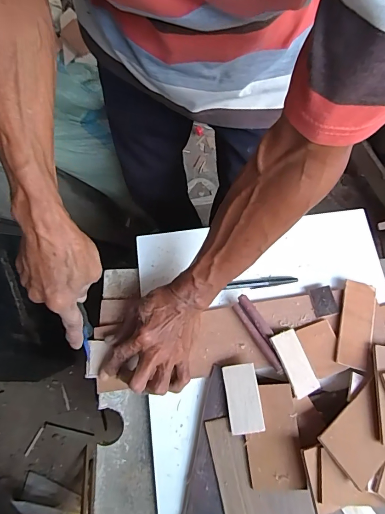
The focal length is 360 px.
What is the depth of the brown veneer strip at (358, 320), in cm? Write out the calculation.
Endpoints: (362, 283), (351, 368)
True size ≈ 11.1 cm
Size in the image = √((362 − 351)² + (368 − 283)²) = 86 px
Depth = focal length × true size ÷ size in the image = 360 × 11.1 ÷ 86 = 46.5 cm
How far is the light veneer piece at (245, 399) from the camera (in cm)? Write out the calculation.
Endpoints: (237, 364), (248, 434)
True size ≈ 8.5 cm
Size in the image = √((248 − 237)² + (434 − 364)²) = 71 px
Depth = focal length × true size ÷ size in the image = 360 × 8.5 ÷ 71 = 43.1 cm
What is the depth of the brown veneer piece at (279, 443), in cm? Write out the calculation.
Endpoints: (263, 385), (278, 490)
True size ≈ 12.4 cm
Size in the image = √((278 − 263)² + (490 − 385)²) = 106 px
Depth = focal length × true size ÷ size in the image = 360 × 12.4 ÷ 106 = 42.1 cm
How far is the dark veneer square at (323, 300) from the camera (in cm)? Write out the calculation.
Endpoints: (319, 287), (327, 315)
True size ≈ 4.0 cm
Size in the image = √((327 − 319)² + (315 − 287)²) = 29 px
Depth = focal length × true size ÷ size in the image = 360 × 4.0 ÷ 29 = 49.7 cm
